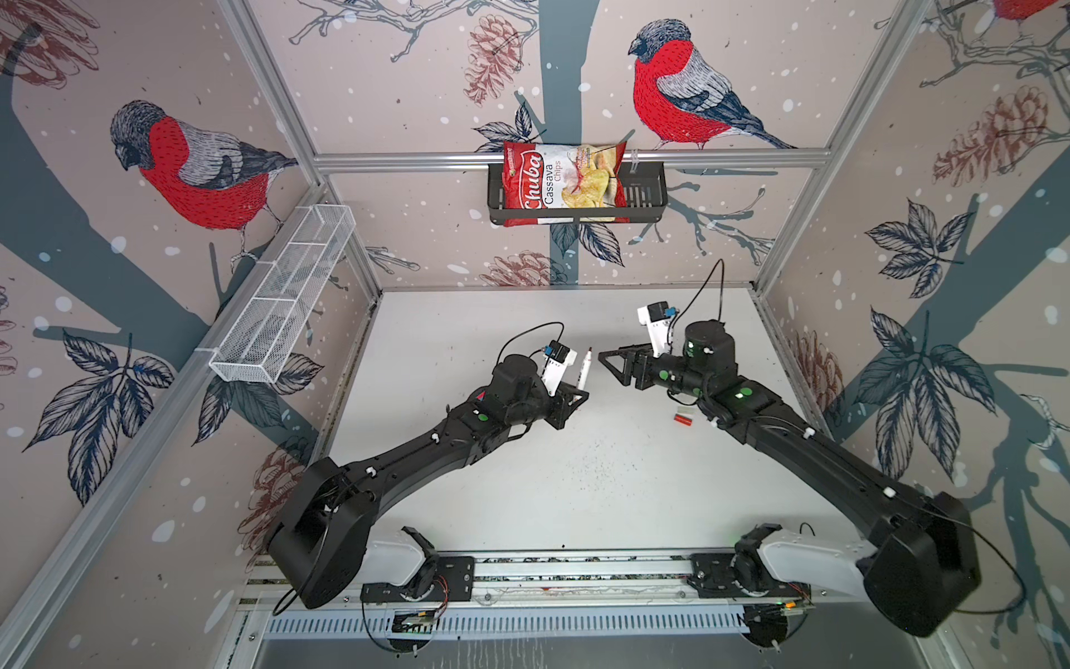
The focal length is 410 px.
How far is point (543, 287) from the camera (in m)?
1.276
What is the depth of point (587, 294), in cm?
126.4
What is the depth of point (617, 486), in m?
0.858
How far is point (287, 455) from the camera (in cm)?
87.1
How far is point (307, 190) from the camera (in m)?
0.949
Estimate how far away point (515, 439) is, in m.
0.702
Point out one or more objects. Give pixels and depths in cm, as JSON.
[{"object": "white wire mesh shelf", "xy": [296, 272], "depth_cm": 83.7}]
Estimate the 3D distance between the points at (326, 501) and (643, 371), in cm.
47.7
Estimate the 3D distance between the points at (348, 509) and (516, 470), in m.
0.510
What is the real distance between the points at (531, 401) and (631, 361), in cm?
18.1
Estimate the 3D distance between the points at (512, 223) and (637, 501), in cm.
65.9
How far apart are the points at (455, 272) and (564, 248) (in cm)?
34.0
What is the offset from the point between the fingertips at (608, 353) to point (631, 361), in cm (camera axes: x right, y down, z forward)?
2.3, 0.6, -9.3
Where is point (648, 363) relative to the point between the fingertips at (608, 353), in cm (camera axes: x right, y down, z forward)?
5.3, 1.0, -9.2
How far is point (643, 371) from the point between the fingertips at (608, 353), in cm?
11.3
